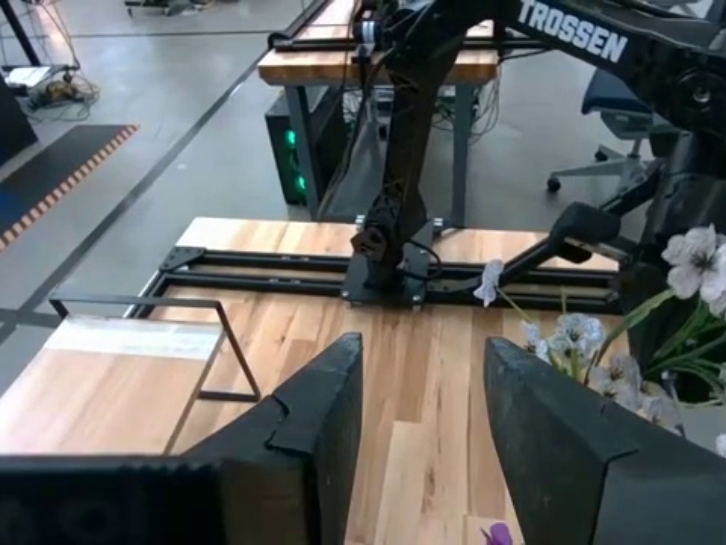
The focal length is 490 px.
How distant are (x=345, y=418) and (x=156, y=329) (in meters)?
0.516

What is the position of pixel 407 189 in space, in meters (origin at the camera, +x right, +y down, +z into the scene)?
(0.058, -0.107, 0.635)

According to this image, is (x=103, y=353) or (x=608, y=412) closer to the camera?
(x=608, y=412)

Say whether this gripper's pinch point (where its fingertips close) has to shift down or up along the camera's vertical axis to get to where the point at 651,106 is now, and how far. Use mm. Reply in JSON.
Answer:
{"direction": "up", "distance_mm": 147}

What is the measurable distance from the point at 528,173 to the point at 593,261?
1.834 metres

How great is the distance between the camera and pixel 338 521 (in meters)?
0.079

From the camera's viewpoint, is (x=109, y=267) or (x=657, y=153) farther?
(x=109, y=267)

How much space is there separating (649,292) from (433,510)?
32.0 centimetres

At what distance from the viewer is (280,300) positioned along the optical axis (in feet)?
2.564

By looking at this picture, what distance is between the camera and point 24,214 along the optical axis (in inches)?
102.67

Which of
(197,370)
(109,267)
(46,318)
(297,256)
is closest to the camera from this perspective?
(197,370)

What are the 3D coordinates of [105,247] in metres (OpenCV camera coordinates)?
(-1.216, -0.118, 2.360)

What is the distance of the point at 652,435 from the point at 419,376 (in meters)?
0.598

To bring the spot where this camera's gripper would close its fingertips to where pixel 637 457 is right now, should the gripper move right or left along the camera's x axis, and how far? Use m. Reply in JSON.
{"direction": "right", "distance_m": 0.017}

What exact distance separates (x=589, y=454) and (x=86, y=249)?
266.3 centimetres

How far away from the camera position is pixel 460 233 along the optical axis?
85.5 centimetres

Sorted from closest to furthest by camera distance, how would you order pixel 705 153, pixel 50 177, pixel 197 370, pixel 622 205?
pixel 705 153 < pixel 197 370 < pixel 622 205 < pixel 50 177

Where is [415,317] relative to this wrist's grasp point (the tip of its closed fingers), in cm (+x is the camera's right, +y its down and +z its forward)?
(6.3, 4.6, 61.6)

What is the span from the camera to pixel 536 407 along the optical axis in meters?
0.076

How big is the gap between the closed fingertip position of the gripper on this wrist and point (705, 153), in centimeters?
36.6

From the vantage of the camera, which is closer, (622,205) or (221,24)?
(622,205)

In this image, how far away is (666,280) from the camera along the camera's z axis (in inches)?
13.40

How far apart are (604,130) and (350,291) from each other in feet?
8.417

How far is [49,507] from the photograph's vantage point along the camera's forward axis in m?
0.035

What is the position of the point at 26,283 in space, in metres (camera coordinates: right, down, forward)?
(-1.483, 0.050, 2.210)

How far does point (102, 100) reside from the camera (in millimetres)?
3664

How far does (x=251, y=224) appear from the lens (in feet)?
3.027
